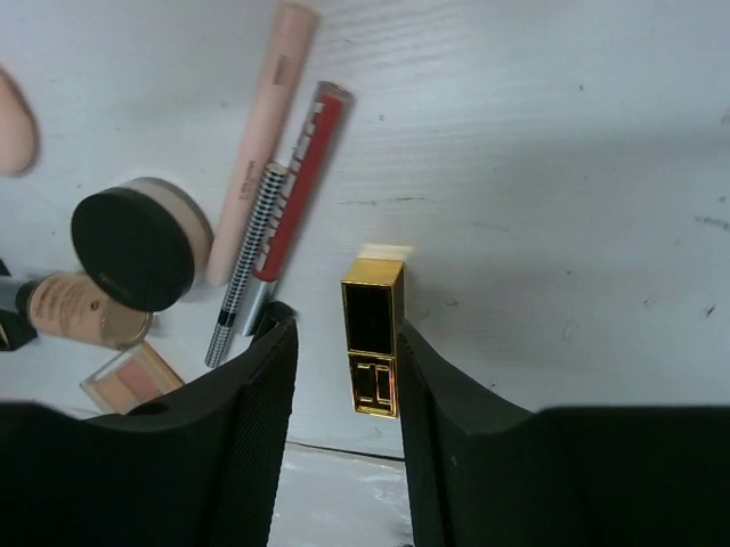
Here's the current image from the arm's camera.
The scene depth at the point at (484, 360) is 0.21 m.
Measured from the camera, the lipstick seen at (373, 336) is 0.20 m away.
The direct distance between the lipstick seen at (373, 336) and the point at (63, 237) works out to 0.19 m.
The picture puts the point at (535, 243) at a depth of 0.18 m.
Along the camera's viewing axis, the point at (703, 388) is 0.19 m out.
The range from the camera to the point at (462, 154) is 0.17 m.
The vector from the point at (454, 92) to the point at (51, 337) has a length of 0.30 m.
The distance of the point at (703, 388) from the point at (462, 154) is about 0.14 m.
